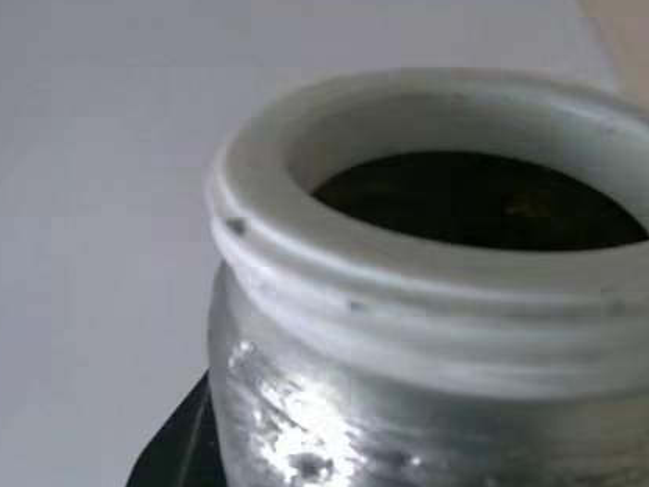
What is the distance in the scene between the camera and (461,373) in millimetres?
64

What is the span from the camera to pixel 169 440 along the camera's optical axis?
0.067 metres

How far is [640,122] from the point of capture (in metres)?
0.062

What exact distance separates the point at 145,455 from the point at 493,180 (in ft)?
0.159

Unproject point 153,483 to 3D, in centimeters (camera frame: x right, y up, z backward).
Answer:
(-1.8, -2.5, -6.2)

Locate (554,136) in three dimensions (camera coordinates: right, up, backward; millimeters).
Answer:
(24, 11, -65)

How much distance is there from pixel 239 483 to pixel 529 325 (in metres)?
0.035

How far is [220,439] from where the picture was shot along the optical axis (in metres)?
0.064

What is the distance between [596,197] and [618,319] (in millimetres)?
13

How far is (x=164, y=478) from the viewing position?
0.205ft

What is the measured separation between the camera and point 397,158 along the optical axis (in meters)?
0.068

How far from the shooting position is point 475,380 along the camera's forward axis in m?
0.064

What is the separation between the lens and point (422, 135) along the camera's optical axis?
0.067m

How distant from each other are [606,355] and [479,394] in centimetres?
1.5

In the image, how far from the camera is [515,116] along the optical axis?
0.213 ft

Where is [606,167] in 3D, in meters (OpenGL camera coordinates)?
(0.029, 0.008, -0.063)
